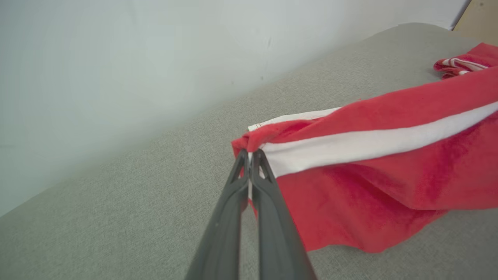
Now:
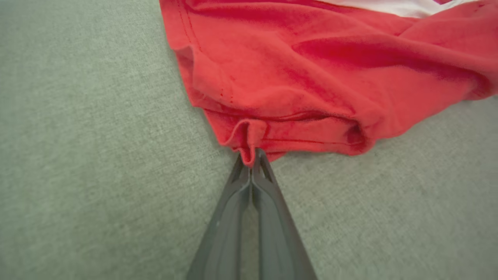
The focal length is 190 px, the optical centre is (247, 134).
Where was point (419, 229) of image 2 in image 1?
out of view
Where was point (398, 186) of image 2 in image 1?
out of view
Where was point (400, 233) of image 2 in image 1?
out of view
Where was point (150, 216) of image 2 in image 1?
out of view
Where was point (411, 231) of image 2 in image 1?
out of view
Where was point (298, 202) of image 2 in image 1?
out of view
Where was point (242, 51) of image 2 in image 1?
[348, 205]
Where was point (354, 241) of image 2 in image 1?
out of view
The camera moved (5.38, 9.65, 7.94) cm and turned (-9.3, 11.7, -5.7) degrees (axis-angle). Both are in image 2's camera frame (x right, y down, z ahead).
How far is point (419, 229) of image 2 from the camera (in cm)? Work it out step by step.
In image 1: out of view, so can't triangulate
Depth ≈ 9.8 cm
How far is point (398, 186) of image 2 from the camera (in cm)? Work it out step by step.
In image 1: out of view, so can't triangulate
Depth ≈ 10.5 cm
